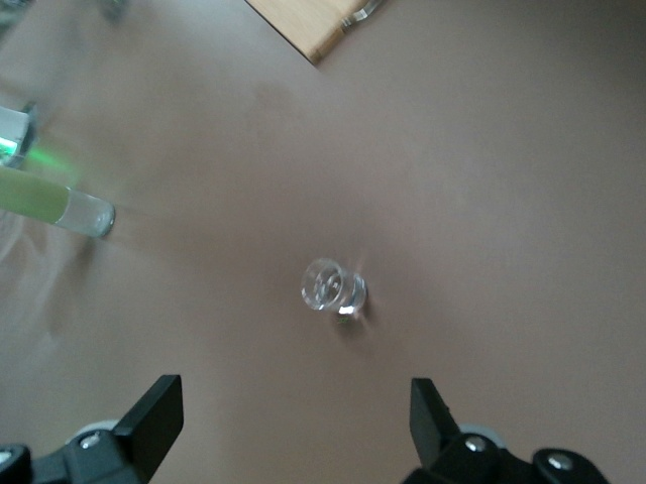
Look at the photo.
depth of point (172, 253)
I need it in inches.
Close to 23.8 in.
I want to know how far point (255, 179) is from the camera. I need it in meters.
About 0.554 m.
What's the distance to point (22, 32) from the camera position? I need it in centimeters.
The camera is 136.5 cm from point (22, 32).
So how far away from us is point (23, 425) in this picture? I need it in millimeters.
It's 687 mm away.
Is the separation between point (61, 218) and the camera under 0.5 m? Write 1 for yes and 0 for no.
0
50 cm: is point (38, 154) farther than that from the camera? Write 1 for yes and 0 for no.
1
